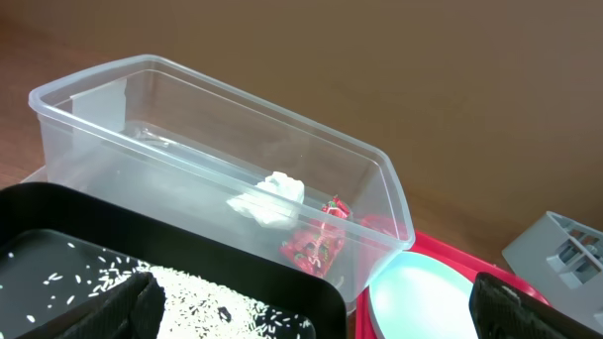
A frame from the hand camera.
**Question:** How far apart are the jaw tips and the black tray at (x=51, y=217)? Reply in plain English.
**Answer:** Around 0.265 metres, I'd say.

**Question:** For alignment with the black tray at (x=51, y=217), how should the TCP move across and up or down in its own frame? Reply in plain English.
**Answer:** It's 0.212 metres left and 0.070 metres down.

